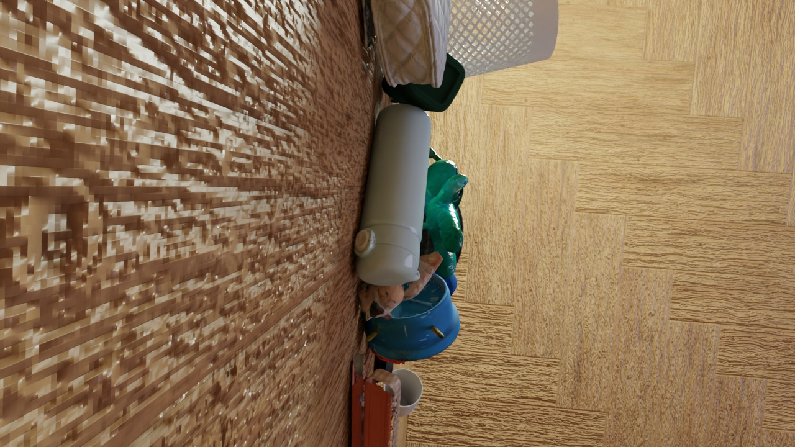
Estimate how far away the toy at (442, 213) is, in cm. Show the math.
Edge pixels: (448, 159), (440, 276)
Actual size parallel to the image plane ≈ 14.7 cm
Size in pixels = √((448 − 440)² + (276 − 159)²) = 117 px
Focal length ≈ 570 px
Distance = focal length × actual size / size in pixels = 570 × 14.7 / 117 = 71.6 cm
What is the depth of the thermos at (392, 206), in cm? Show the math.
Edge pixels: (400, 103), (384, 286)
Actual size parallel to the image plane ≈ 19.7 cm
Size in pixels = √((400 − 384)² + (286 − 103)²) = 184 px
Distance = focal length × actual size / size in pixels = 570 × 19.7 / 184 = 61.0 cm
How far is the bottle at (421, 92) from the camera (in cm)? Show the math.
Edge pixels: (390, 100), (465, 73)
Actual size parallel to the image plane ≈ 9.4 cm
Size in pixels = √((465 − 390)² + (100 − 73)²) = 80 px
Distance = focal length × actual size / size in pixels = 570 × 9.4 / 80 = 67.0 cm
